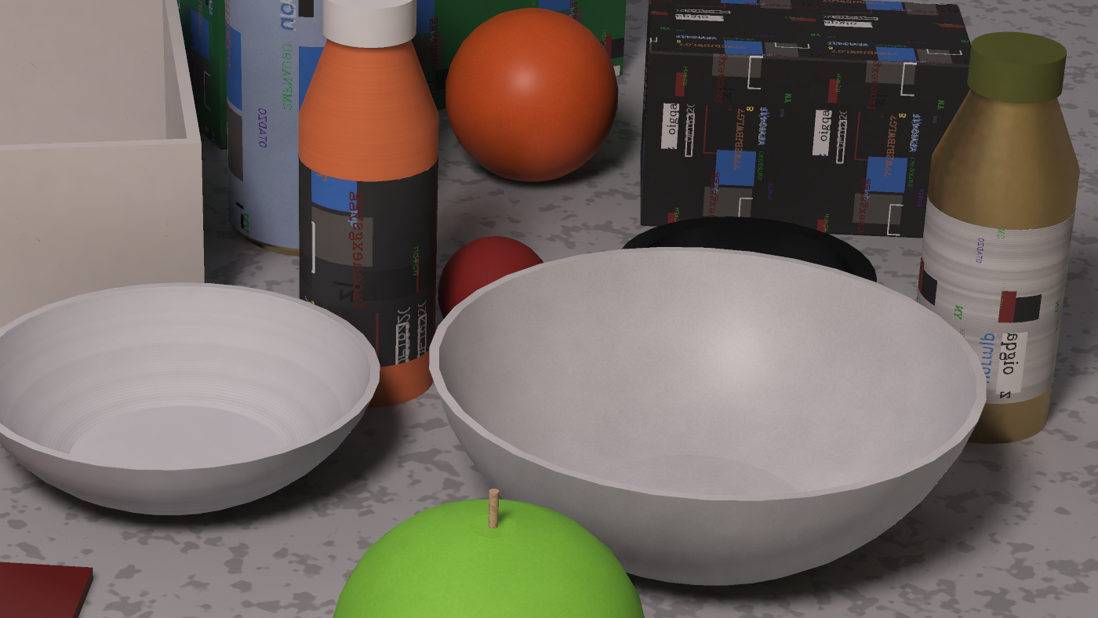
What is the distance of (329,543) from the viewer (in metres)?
0.82

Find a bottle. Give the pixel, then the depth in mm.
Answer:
[372, 189], 870 mm

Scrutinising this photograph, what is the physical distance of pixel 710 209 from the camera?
3.419 feet

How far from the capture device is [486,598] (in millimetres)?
666

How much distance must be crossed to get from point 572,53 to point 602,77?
1.6 centimetres

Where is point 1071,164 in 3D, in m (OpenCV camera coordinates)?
(0.167, -0.046, 0.868)

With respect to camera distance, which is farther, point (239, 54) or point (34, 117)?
point (34, 117)

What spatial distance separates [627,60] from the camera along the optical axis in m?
1.21

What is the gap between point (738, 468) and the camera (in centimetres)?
86.7

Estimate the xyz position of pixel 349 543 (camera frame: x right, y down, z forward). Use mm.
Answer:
(-61, 71, 825)

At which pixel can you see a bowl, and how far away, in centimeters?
(179, 394), 89.4 centimeters

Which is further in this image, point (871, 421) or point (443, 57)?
point (443, 57)

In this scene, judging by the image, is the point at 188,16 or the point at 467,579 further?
the point at 188,16

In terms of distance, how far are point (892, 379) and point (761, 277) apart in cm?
5.8

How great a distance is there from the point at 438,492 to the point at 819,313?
0.454 ft

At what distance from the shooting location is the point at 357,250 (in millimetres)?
879

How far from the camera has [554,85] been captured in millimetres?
1040

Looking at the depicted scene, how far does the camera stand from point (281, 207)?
99.9 cm

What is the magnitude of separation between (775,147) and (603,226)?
7.3cm
